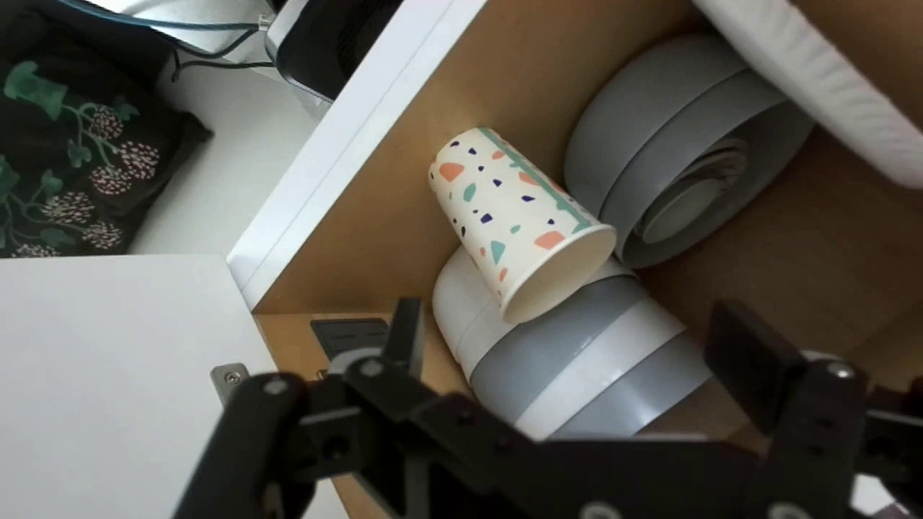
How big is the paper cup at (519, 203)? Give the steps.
Physical size ≈ 12.5 cm
Opposite edges: (478, 128), (570, 294)
Size in pixels = √((570 − 478)² + (294 − 128)²) = 190 px
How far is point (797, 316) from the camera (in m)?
0.466
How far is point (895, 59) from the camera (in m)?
0.239
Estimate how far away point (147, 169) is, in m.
1.006
